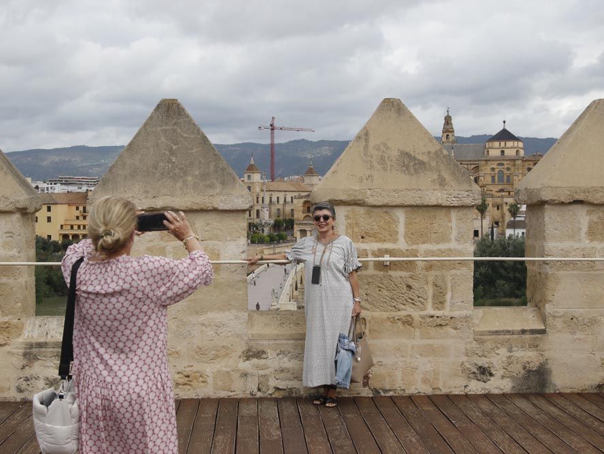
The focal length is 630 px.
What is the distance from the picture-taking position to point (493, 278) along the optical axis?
84.1 ft

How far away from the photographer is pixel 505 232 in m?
73.7

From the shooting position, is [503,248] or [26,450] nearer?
[26,450]

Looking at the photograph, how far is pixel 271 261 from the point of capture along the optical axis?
3.93m

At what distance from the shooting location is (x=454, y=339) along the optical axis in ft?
14.4

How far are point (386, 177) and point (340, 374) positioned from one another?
1383 millimetres

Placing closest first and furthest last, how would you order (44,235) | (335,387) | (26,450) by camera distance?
(26,450)
(335,387)
(44,235)

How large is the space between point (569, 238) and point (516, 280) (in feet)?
69.3

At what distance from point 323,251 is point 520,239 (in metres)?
30.4

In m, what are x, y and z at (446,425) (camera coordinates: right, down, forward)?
(0.86, 1.17, 3.71)

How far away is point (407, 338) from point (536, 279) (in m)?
1.10

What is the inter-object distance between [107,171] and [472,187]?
247 cm

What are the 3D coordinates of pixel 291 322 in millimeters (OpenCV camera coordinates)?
(-76, 667, 4392)

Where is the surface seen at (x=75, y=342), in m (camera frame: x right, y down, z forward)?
(-0.85, 0.43, 2.35)

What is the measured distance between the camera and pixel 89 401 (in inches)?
89.2

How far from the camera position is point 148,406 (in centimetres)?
226

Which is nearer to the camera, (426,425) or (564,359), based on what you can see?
(426,425)

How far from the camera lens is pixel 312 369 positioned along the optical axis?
3982 mm

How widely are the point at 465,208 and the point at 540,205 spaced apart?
1.84 ft

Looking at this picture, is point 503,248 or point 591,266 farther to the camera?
point 503,248

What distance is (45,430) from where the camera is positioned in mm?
2253

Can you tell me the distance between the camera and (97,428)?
227 centimetres

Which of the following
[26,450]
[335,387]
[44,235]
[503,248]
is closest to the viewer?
[26,450]
